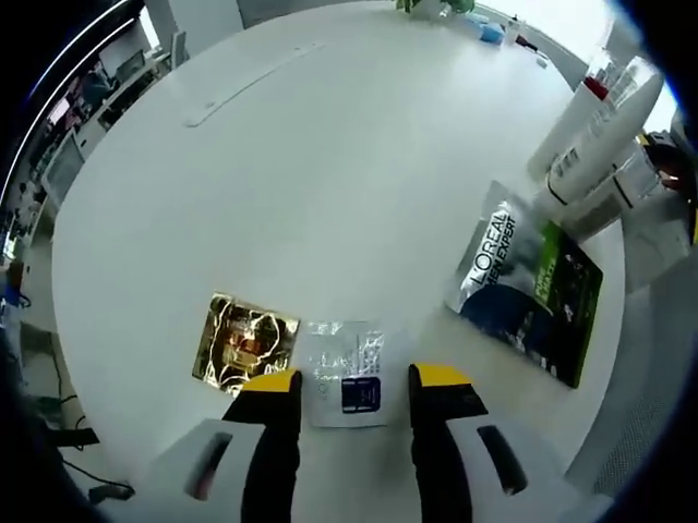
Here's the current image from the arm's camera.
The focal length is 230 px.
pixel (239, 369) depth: 12.1 centimeters
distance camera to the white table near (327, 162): 17.0 centimeters
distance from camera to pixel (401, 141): 17.8 centimeters
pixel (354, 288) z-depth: 13.8 centimeters
